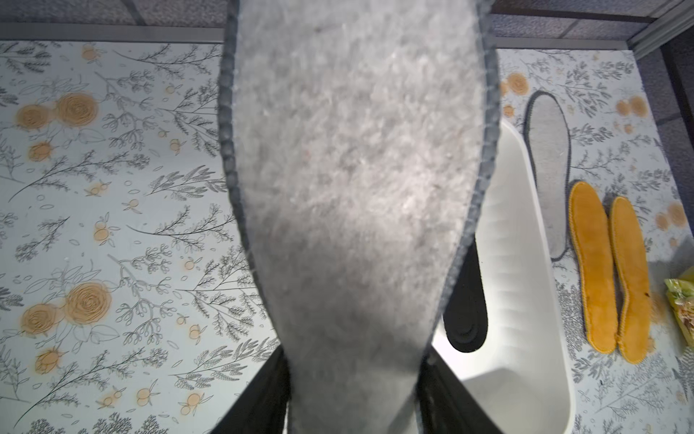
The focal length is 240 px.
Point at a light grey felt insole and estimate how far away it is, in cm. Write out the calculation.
Pixel: (548, 131)
Opposite edges: (539, 94), (566, 237)
Apparent size = √((566 − 539)² + (237 − 94)²) = 146 px
True size ≈ 22.2 cm
Depth = focal length × true size ÷ apparent size = 240 × 22.2 ÷ 146 = 36.5 cm
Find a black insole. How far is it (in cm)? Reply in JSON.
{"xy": [466, 309], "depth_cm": 30.6}
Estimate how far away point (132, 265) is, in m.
0.263
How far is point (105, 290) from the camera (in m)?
0.255
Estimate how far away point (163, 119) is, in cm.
29.3
